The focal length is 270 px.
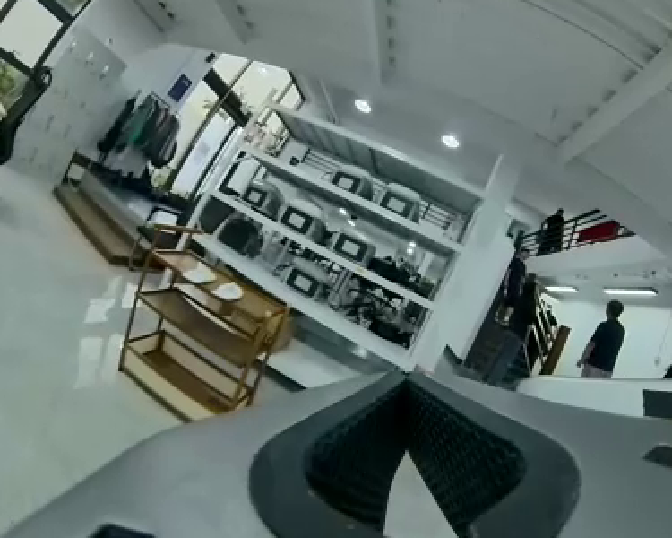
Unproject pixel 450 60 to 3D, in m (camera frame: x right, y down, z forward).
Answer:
(0.883, -1.756, 1.745)

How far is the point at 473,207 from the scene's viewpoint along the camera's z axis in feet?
6.289

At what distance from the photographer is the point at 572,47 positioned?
965mm

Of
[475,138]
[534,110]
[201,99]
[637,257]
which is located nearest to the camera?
[534,110]

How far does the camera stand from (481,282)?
4056mm

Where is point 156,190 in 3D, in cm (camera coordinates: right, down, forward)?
(-333.2, -133.2, 464.8)

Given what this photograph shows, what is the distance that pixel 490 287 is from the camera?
13.113ft

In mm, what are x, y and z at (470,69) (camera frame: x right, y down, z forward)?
(1045, -1670, 1712)

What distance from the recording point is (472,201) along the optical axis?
1.835m

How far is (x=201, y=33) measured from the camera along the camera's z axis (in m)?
2.927

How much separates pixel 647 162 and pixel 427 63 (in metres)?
2.182

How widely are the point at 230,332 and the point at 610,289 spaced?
578.9 centimetres

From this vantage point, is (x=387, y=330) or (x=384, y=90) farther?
(x=384, y=90)

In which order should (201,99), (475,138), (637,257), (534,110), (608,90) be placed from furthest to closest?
(201,99)
(637,257)
(475,138)
(534,110)
(608,90)

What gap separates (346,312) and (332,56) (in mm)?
2635

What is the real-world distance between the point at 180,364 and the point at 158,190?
4.438 meters

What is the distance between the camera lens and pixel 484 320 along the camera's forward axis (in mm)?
3883

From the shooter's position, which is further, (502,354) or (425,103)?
(502,354)

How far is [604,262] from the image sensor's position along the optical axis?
3.111 metres

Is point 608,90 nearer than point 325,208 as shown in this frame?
Yes

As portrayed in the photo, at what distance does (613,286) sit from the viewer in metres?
3.380

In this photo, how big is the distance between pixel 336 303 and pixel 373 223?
2.524ft

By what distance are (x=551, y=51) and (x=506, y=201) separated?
124.0 cm
